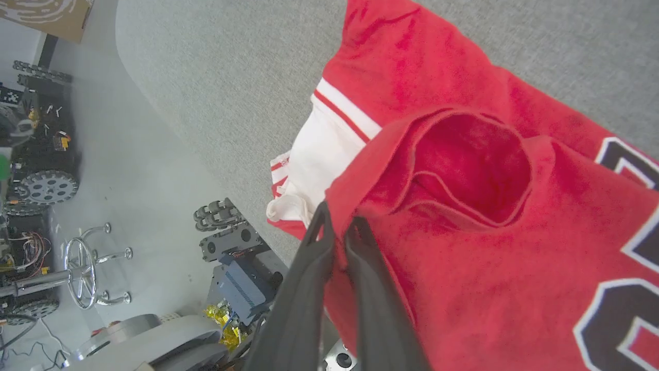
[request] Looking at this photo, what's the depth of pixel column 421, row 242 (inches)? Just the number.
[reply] 5.1
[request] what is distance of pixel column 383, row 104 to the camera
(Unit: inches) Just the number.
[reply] 5.4
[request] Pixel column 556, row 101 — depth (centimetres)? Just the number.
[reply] 11.8
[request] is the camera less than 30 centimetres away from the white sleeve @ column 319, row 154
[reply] Yes
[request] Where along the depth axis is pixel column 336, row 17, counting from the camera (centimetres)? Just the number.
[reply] 17.0
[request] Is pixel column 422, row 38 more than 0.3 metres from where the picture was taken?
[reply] No
